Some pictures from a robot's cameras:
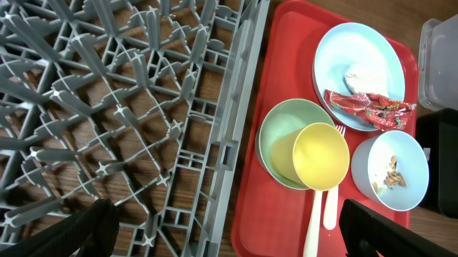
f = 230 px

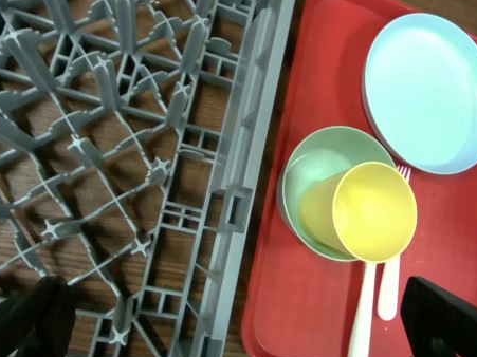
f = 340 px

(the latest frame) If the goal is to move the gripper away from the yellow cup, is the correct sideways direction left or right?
left
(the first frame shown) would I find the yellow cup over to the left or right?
right
